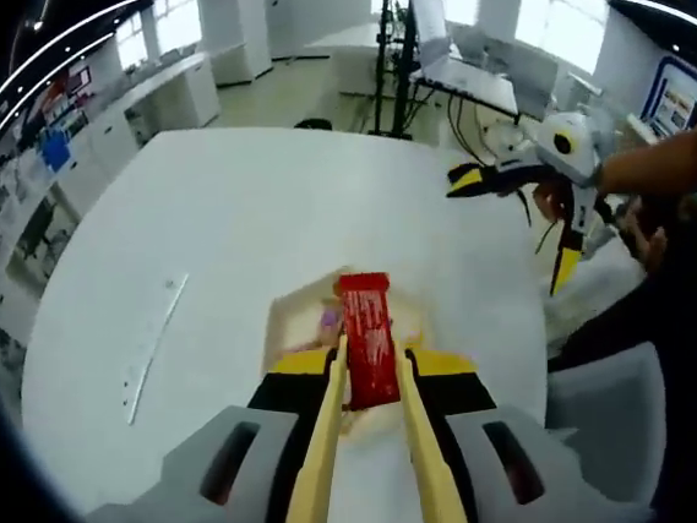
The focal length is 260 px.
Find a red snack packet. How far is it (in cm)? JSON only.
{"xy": [363, 290], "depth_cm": 15.6}
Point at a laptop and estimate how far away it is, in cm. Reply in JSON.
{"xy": [441, 72], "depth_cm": 56.9}
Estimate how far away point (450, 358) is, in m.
0.091
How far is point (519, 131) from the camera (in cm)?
228.0
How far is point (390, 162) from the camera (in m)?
0.538
